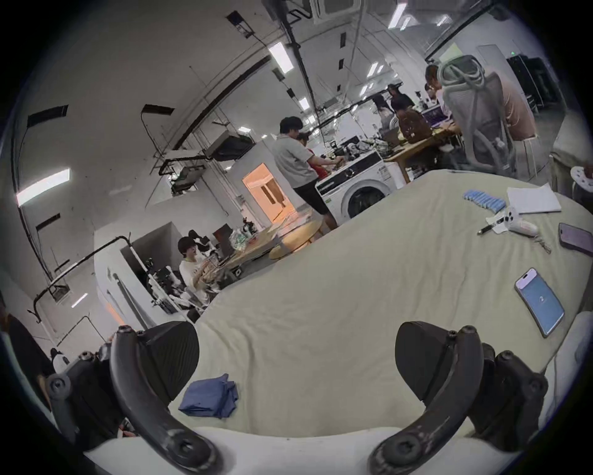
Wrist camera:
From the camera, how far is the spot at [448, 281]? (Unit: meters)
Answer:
about 0.30 metres
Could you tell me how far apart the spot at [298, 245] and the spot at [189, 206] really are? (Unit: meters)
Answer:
about 5.04 metres
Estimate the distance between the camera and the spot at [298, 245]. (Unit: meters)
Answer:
about 1.78 metres
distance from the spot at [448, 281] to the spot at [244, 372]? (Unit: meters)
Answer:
about 0.63 metres
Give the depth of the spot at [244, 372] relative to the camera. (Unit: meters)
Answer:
about 0.44 metres
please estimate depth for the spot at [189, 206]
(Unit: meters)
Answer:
about 5.13 metres
